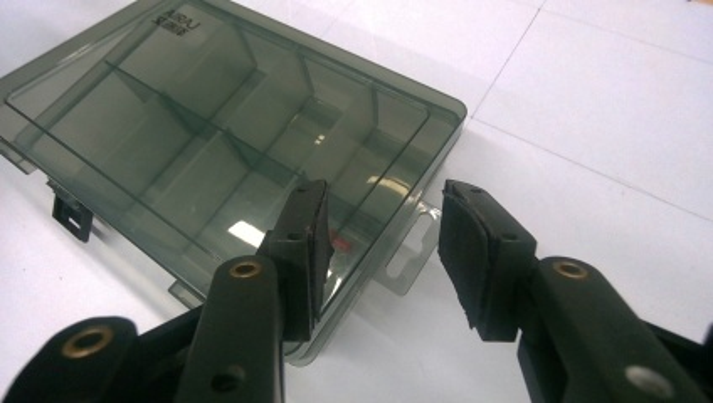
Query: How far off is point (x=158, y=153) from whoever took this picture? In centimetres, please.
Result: About 21.5 cm.
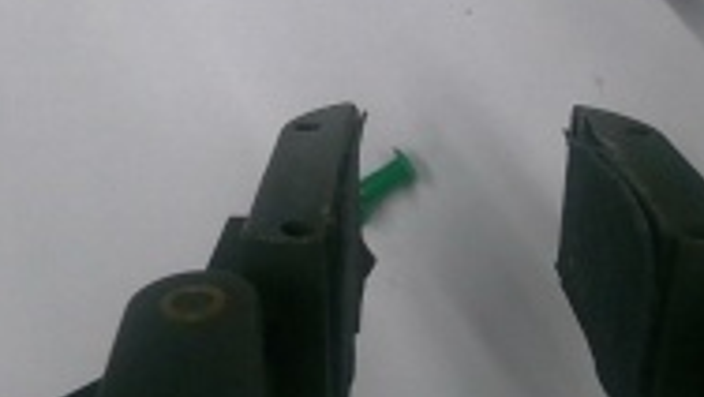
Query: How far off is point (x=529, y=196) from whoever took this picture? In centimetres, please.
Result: About 13.4 cm.
